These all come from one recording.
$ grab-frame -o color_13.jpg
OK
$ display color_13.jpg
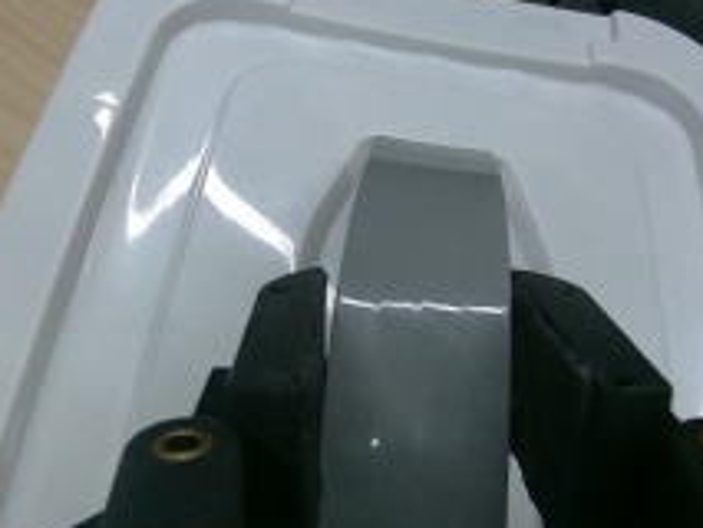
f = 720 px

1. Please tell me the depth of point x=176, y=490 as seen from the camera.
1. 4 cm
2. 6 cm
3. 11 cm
2
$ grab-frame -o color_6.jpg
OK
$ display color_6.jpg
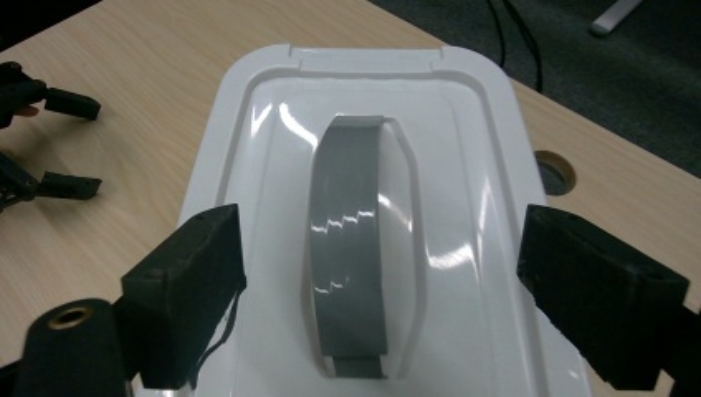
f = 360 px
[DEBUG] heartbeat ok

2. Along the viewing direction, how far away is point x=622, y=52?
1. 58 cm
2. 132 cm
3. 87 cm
2
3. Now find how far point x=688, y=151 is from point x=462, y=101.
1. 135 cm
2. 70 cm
1
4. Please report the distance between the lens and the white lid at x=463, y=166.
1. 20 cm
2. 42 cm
1
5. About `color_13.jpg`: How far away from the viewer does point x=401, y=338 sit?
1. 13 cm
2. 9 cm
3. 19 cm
2
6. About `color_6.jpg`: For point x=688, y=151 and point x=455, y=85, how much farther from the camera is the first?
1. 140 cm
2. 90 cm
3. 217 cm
2
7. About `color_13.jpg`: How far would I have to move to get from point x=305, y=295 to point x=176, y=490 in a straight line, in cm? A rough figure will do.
4 cm
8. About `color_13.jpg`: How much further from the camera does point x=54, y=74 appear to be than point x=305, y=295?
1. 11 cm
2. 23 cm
2
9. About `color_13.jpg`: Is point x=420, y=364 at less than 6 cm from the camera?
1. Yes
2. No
2
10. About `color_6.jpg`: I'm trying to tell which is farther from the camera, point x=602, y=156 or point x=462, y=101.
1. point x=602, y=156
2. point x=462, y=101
1
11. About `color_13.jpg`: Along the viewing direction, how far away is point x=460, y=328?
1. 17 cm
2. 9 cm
2
